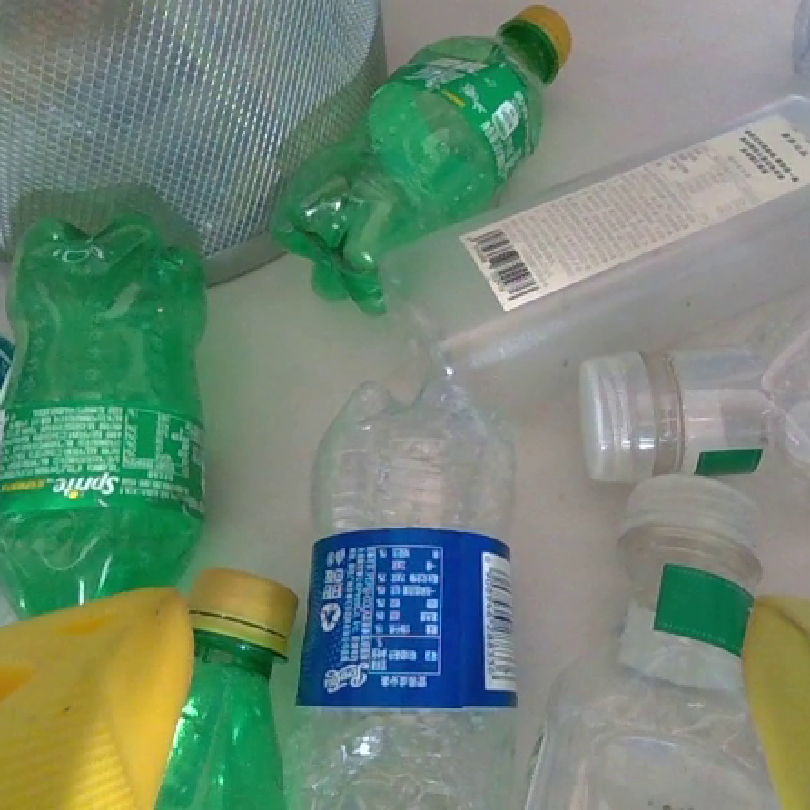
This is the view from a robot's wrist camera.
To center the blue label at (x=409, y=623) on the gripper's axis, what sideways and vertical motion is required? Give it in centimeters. 1.4 left / 5.7 down
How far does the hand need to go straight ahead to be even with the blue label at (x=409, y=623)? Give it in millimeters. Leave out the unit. 55
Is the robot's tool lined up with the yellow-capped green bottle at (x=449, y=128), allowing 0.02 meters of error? No
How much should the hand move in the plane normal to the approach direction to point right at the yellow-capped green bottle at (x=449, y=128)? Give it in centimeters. 0.7 left / 3.5 up
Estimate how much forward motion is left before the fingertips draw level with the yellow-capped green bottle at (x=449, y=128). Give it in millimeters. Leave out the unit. 205
